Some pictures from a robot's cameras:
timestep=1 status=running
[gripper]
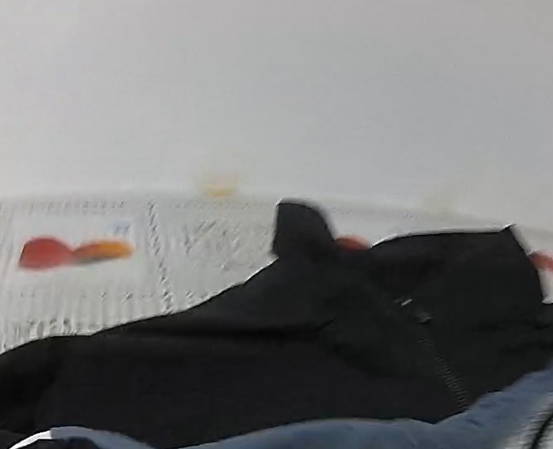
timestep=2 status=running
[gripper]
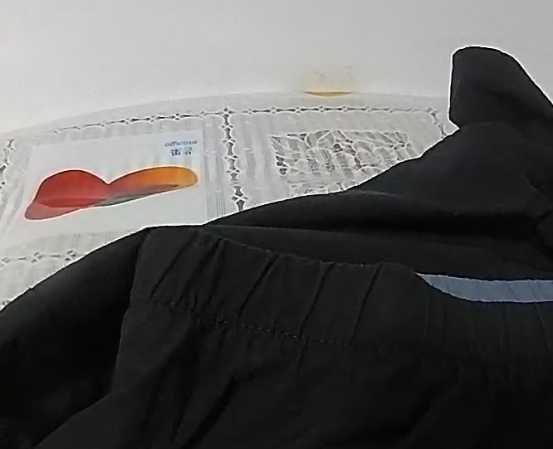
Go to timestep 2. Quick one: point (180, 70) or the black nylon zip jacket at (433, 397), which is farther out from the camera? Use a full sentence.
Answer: Looking at the black nylon zip jacket at (433, 397) and point (180, 70), the one further back is point (180, 70).
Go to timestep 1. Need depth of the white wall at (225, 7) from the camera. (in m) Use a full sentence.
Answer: By my estimate, the white wall at (225, 7) is 0.382 meters from the camera.
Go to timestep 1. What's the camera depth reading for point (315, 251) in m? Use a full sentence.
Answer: Point (315, 251) lies at roughly 0.299 meters from the camera.
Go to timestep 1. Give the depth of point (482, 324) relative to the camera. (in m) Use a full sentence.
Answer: Looking through the camera, point (482, 324) is about 0.308 meters away.
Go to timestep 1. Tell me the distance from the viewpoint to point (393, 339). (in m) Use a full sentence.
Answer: Point (393, 339) appears at a camera distance of 0.271 meters.
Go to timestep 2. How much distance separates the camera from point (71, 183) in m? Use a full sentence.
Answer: The distance between the lens and point (71, 183) is 0.240 meters.
